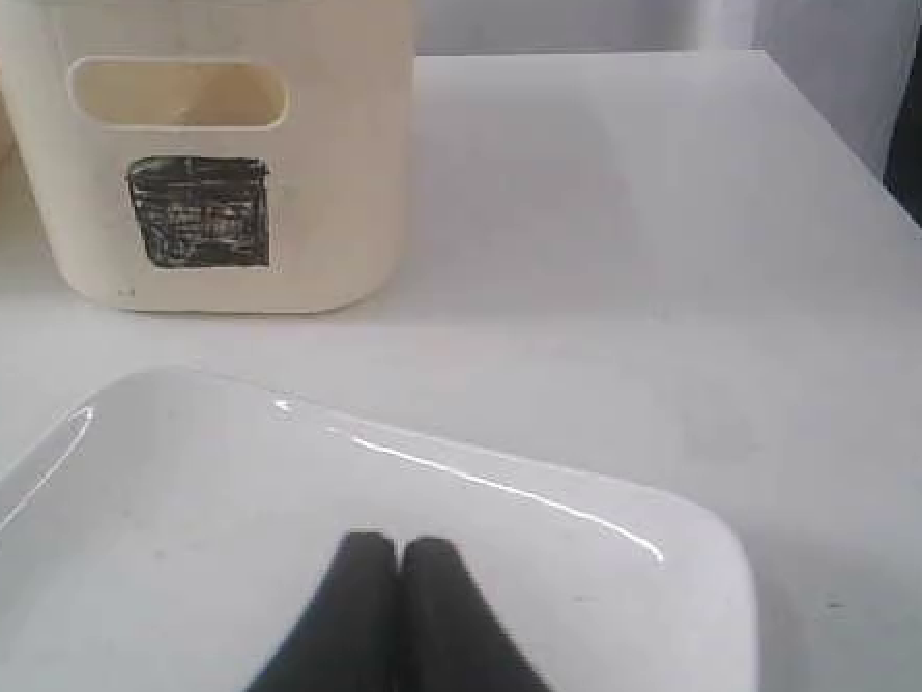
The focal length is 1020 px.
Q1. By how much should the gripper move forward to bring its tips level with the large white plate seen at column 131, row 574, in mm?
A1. Around 190 millimetres

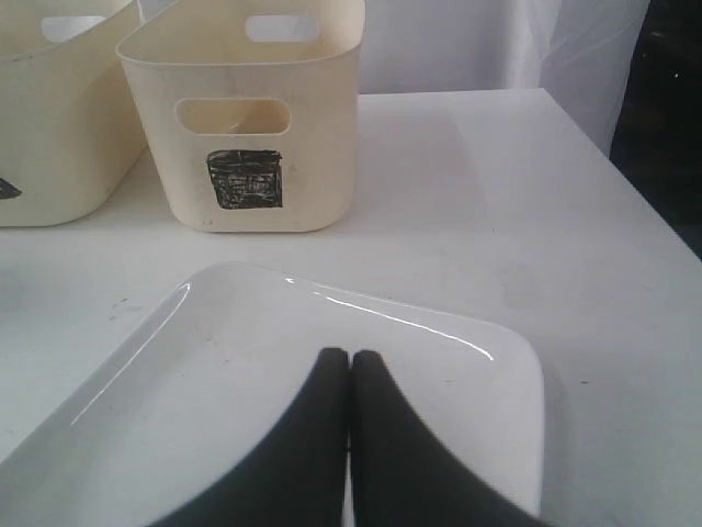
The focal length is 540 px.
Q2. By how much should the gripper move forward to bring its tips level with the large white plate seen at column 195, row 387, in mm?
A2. Around 178 millimetres

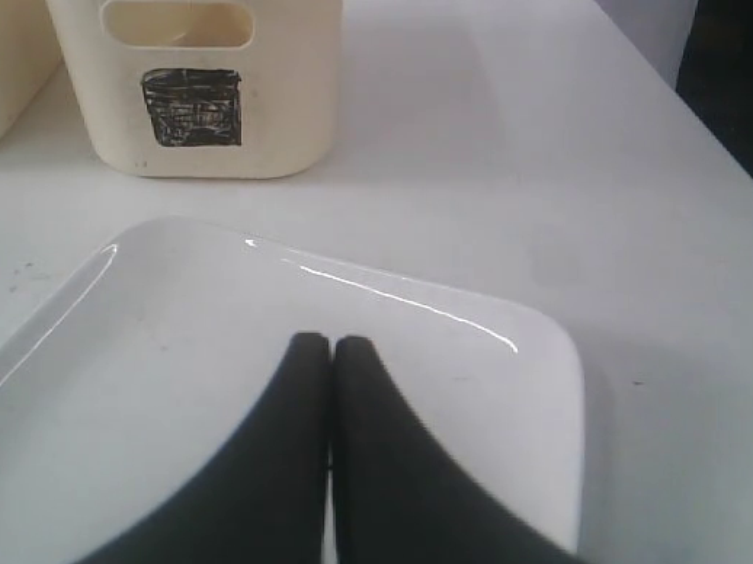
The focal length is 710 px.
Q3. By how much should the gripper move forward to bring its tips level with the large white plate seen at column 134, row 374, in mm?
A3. Around 182 millimetres

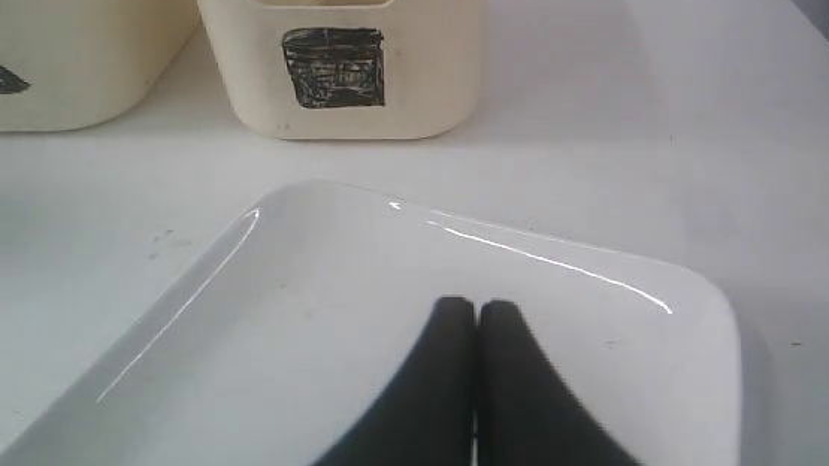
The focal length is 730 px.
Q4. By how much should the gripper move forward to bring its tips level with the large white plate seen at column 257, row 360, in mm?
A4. Around 172 millimetres

